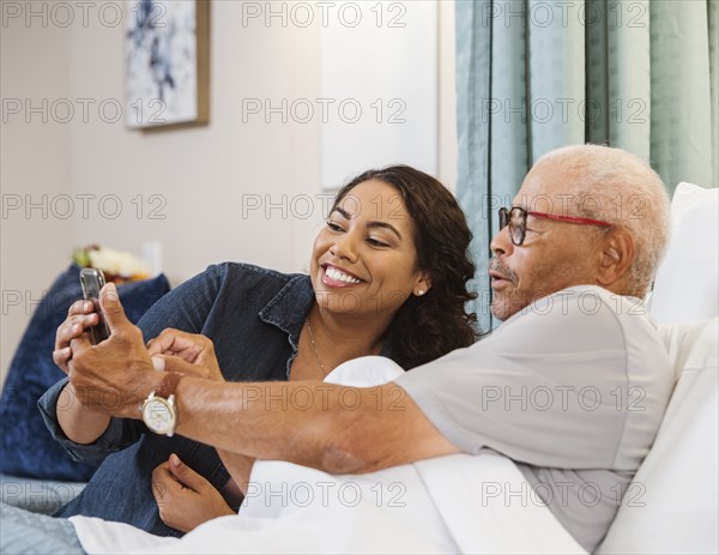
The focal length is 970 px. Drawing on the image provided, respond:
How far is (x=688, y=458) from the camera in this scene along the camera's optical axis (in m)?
1.17

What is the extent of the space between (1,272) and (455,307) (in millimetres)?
2012

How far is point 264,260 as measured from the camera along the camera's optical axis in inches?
113

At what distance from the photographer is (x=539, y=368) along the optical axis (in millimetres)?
1153

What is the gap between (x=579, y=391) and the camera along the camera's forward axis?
45.3 inches

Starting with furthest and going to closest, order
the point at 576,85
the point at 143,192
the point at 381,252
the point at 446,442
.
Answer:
the point at 143,192
the point at 576,85
the point at 381,252
the point at 446,442

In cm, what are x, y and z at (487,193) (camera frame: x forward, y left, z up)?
(221, -29, 19)

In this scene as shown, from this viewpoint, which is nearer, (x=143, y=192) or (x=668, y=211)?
(x=668, y=211)

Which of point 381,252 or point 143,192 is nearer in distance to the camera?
point 381,252

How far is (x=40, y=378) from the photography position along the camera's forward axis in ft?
8.56

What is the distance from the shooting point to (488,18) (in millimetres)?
2219

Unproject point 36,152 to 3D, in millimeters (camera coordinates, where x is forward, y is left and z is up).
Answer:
(3426, 1139, 440)

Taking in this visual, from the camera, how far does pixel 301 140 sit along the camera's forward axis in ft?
9.26

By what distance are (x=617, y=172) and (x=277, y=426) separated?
0.60 m

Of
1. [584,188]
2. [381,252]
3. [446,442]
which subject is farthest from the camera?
[381,252]

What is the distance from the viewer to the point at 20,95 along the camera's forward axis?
3.38m

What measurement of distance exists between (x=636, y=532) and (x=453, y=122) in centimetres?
150

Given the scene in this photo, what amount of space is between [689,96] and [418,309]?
789mm

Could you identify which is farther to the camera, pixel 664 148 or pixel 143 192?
pixel 143 192

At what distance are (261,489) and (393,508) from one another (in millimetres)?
162

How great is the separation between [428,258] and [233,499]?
0.58 metres

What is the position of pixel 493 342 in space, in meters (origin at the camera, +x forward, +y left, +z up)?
(1.19, -0.16, -0.08)

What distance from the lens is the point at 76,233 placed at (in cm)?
351
